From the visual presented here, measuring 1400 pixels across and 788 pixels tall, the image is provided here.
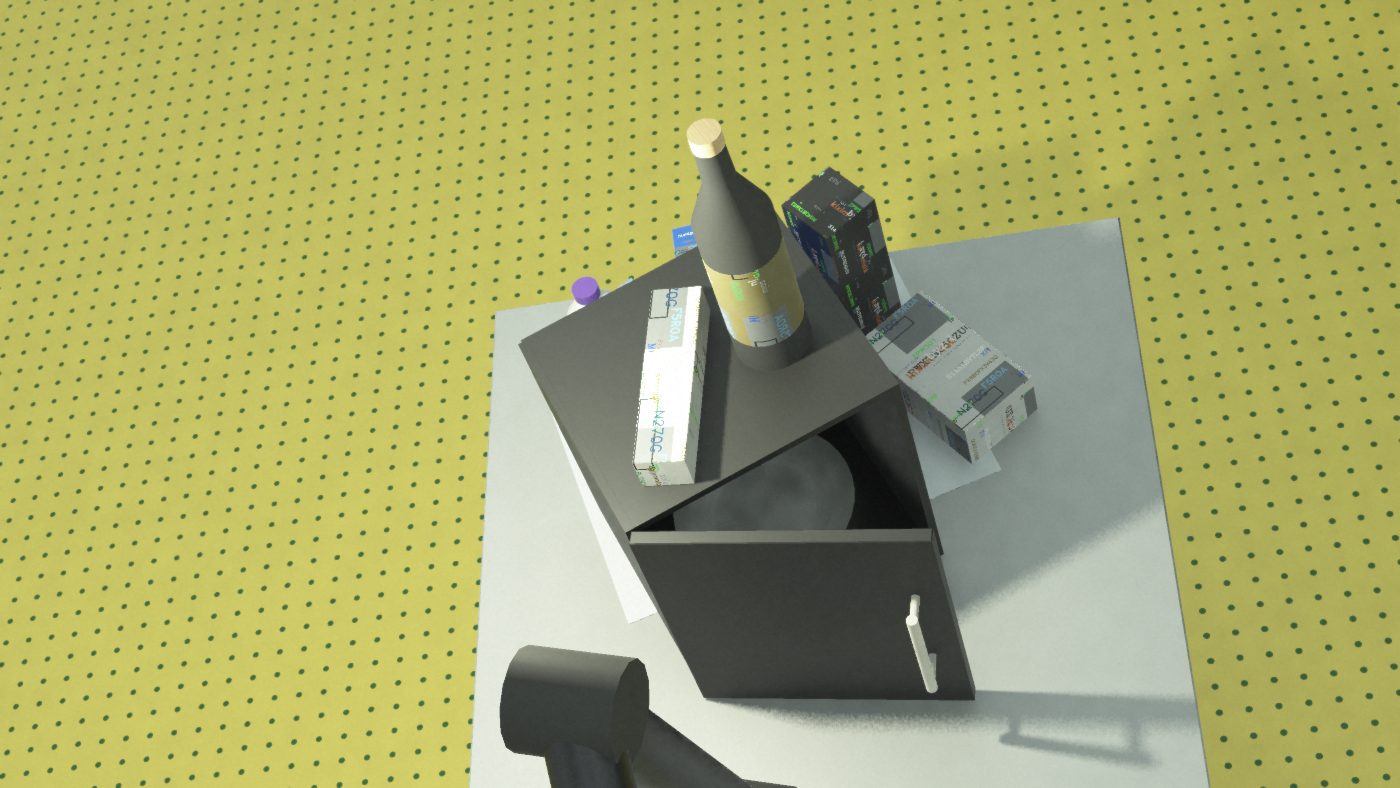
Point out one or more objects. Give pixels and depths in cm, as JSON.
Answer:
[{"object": "box", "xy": [845, 245], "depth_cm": 232.1}]

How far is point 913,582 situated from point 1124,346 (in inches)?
20.58

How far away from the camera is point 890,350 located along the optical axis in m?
2.360

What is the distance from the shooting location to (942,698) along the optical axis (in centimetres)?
217.2

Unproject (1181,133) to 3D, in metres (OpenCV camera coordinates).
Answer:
(0.740, -0.401, 3.344)

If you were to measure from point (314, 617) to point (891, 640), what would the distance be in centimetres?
134.1

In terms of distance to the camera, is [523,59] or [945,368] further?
[523,59]

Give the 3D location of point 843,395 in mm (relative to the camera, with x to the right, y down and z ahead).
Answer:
(134, 1, 2033)

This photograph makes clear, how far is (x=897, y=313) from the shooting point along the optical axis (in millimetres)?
2387

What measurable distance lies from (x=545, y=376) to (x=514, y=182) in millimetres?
1522

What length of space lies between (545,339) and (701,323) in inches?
6.66

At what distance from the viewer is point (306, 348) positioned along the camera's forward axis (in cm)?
349.6

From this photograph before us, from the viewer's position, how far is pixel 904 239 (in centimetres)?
334.8

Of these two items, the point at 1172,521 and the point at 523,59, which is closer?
the point at 1172,521

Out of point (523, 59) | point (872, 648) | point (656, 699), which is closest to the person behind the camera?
point (872, 648)

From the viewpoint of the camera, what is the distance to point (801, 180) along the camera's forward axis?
3463 millimetres

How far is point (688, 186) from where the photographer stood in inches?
138.19

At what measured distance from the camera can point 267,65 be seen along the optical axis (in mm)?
3903
